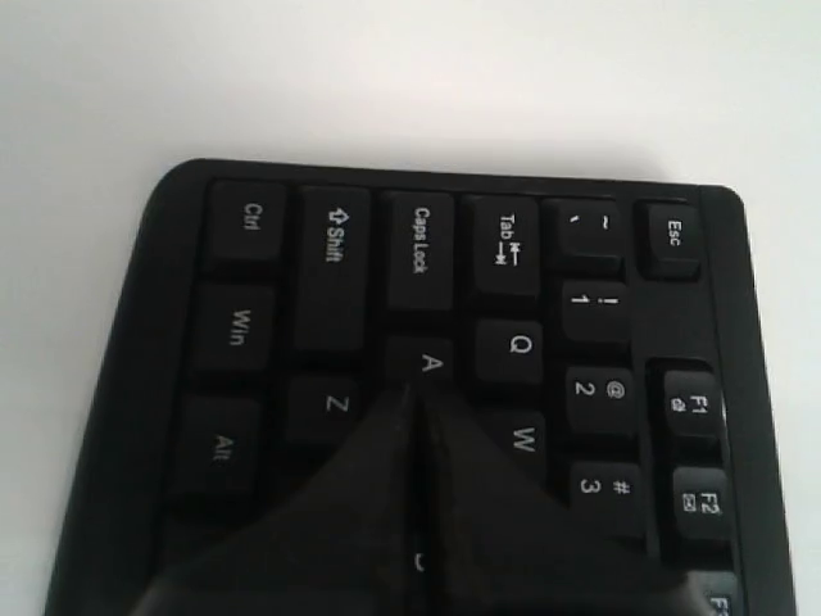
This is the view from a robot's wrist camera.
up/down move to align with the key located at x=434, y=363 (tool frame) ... 1.2 cm up
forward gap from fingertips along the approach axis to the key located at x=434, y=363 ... 1.5 cm
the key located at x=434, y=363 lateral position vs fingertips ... 0.4 cm right
